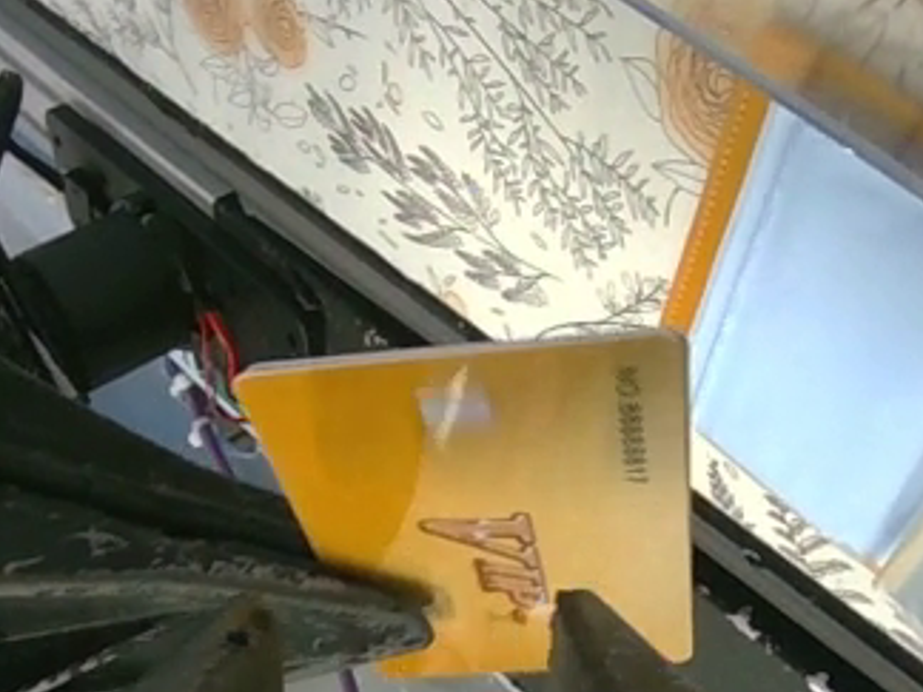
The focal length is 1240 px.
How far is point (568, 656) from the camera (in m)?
0.136
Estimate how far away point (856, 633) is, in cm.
31.3
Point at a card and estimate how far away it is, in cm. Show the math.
Position in the image: (482, 459)
Edge pixels: (302, 523), (688, 494)
Apparent span = √((688 - 302)² + (523 - 494)²) = 387 px
True span ≈ 5.4 cm
Depth = focal length × true span / apparent span = 1240 × 5.4 / 387 = 17.3 cm
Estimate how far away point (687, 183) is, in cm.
28.0
